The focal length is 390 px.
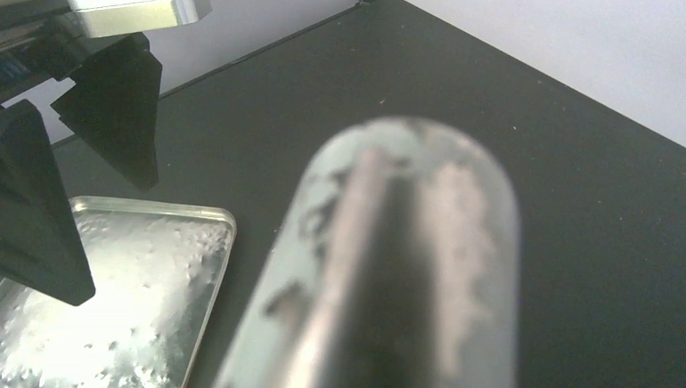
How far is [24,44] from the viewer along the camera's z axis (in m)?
0.145

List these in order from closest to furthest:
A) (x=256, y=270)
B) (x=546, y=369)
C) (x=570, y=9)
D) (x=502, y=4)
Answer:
(x=546, y=369) < (x=256, y=270) < (x=570, y=9) < (x=502, y=4)

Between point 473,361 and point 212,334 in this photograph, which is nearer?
point 473,361

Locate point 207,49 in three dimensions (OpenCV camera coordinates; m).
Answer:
(-0.194, -0.207, 0.550)

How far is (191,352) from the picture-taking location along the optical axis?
0.959ft

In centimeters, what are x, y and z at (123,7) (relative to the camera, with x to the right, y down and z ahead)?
(-7.8, -6.6, 13.6)

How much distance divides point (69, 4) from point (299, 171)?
0.907ft

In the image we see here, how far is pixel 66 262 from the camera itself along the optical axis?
0.156 meters

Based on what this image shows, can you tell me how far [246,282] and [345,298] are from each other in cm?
8.7

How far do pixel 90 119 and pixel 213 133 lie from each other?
231mm

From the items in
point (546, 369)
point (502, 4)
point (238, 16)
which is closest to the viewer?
point (546, 369)

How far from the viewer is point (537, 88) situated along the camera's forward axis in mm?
475

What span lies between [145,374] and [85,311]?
0.264ft

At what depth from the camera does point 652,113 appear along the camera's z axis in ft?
1.422

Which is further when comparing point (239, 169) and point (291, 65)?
point (291, 65)

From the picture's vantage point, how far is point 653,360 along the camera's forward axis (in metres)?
0.281

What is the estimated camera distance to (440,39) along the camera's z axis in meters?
0.550

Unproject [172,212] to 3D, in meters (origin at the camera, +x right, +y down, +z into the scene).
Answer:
(-0.165, 0.018, 0.372)

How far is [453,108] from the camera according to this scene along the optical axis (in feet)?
1.503

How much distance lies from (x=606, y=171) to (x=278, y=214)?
0.337 metres

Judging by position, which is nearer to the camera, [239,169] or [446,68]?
[239,169]

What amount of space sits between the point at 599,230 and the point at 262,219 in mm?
312

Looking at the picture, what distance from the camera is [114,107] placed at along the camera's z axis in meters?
0.216
